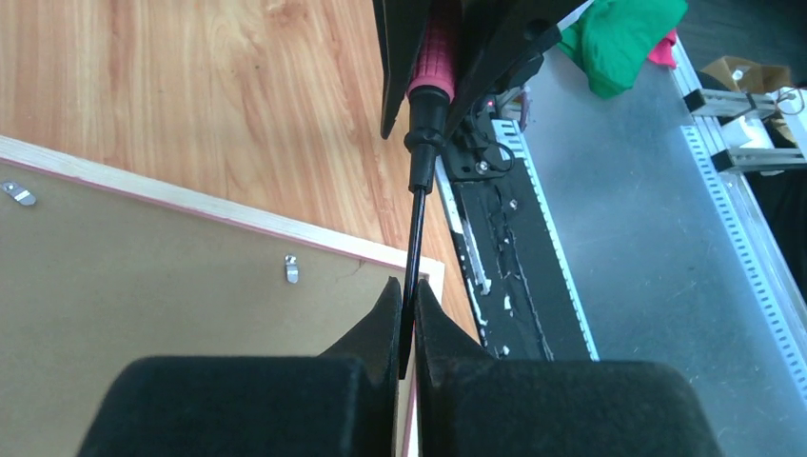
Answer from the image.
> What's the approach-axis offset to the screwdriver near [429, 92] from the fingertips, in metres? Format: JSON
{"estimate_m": 0.058}
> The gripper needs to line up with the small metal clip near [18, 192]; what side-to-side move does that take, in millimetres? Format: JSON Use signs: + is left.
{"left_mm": 243}
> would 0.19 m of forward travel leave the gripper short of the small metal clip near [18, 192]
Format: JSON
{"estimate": false}
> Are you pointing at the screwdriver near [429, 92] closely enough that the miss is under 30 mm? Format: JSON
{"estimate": false}
